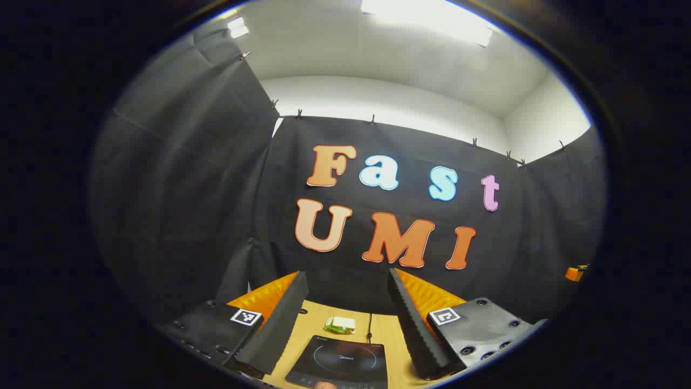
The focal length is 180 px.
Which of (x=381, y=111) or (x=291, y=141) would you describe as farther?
(x=381, y=111)

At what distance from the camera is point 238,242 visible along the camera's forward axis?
82.7 centimetres

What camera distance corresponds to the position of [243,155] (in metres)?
0.795

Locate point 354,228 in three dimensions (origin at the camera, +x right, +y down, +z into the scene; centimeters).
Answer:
(4.4, 18.6, 83.4)

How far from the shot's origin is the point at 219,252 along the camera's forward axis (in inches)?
27.09

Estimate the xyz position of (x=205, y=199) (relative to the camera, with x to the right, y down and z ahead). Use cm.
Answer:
(-63.5, 1.8, 59.4)

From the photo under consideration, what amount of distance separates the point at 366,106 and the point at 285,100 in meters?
0.822

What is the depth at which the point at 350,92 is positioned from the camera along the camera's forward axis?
1.431 m

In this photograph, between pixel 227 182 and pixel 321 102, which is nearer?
pixel 227 182

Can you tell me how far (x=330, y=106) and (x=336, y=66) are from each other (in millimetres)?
671

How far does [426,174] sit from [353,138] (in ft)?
1.528

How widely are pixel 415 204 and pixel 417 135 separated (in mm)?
464

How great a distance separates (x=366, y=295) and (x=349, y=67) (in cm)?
225.9

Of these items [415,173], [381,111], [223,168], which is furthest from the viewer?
[381,111]

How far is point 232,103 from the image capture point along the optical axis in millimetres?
578

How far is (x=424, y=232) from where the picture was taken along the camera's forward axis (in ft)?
2.535

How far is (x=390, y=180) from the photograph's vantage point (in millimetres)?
858

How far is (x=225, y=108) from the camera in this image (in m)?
0.553

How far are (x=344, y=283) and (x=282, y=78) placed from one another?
2.402 m

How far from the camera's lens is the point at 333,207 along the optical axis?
858mm

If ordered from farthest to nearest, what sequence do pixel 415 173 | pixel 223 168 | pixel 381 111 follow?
1. pixel 381 111
2. pixel 415 173
3. pixel 223 168

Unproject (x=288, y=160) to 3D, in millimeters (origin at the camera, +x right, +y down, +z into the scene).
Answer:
(-342, -236, 958)

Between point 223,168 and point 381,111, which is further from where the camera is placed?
point 381,111
